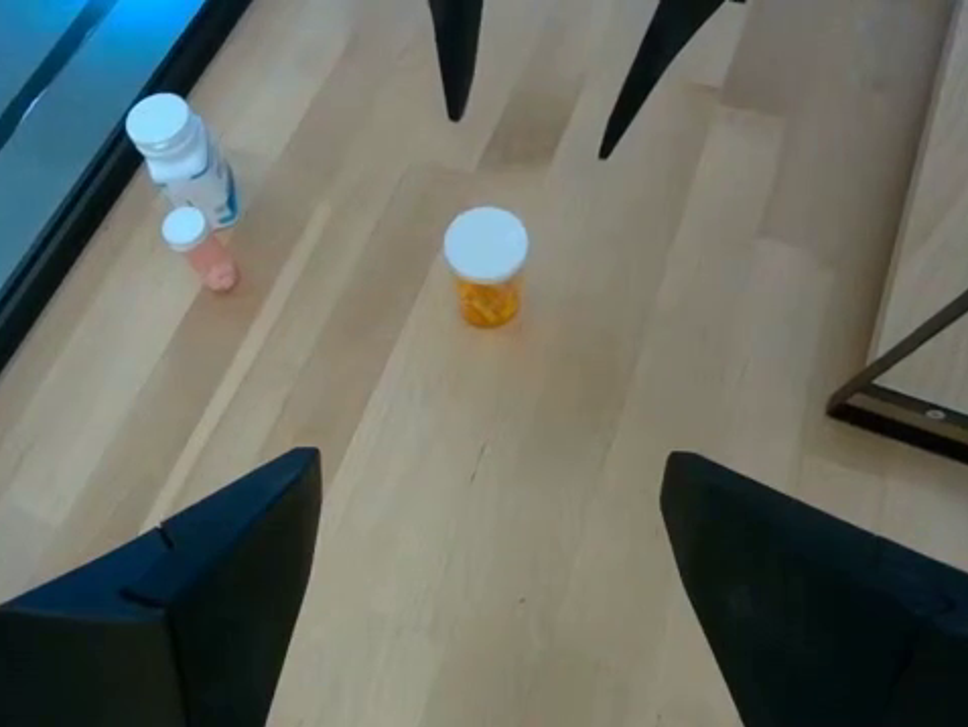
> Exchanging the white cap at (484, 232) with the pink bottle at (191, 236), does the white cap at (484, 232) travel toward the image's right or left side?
left
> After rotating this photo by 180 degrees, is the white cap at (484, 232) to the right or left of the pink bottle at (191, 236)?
left
